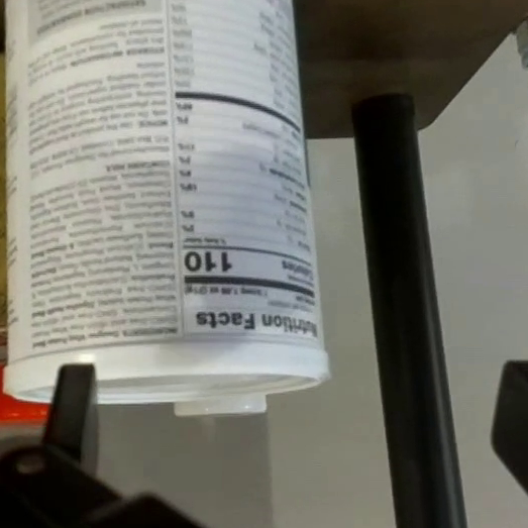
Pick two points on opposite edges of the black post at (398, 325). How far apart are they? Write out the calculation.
True size ≈ 2.8 cm
Endpoints: (374, 328), (439, 320)
Apparent size = sqrt((439 - 374)^2 + (328 - 320)^2) = 65 px
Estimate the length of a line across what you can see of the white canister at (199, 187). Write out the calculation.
True size ≈ 9.3 cm
Endpoints: (6, 187), (310, 187)
Apparent size = 310 - 6 = 304 px
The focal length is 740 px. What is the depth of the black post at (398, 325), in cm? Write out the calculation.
Distance from the camera = focal length * true size / apparent size = 740 * 2.8 / 65 = 31.9 cm
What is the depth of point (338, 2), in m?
0.28
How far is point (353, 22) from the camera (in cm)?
29.7
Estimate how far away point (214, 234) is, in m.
0.20
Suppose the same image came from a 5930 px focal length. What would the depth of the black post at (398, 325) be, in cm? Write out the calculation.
Distance from the camera = focal length * true size / apparent size = 5930 * 2.8 / 65 = 255.4 cm
